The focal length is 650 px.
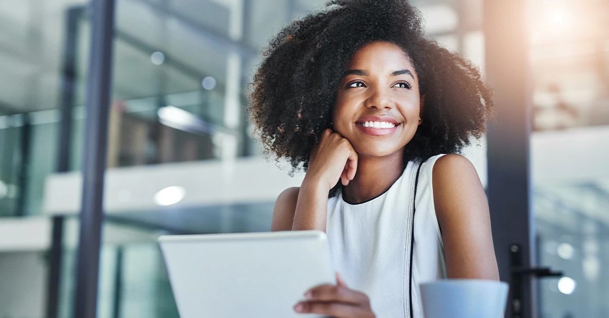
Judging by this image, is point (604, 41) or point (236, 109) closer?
point (604, 41)

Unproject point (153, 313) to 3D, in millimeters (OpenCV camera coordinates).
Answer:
(-733, 746, 3162)

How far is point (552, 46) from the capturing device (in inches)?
83.8

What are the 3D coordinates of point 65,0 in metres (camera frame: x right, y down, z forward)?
(-1.23, -0.82, 3.37)

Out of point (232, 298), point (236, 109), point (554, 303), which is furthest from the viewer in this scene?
point (236, 109)

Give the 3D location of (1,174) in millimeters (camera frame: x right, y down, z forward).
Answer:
(-1505, 76, 3250)

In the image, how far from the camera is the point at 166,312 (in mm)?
3150

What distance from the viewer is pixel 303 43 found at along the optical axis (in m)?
1.37

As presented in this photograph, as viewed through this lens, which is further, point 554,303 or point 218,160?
point 218,160

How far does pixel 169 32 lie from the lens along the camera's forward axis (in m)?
3.30

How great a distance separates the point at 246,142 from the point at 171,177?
440mm

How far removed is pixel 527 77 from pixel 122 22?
2.09 meters

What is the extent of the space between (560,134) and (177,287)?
5.38ft

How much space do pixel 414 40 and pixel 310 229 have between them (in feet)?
1.49

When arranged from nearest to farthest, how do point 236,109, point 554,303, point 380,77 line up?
point 380,77 → point 554,303 → point 236,109

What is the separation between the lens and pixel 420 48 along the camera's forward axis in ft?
4.40

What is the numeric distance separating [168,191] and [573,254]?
191 cm

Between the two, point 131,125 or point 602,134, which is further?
point 131,125

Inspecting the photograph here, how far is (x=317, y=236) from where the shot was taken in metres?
0.69

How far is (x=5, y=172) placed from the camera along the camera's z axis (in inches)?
128

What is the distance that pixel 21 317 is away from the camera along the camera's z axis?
126 inches

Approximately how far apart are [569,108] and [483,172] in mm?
351

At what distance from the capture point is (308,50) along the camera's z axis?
133 centimetres
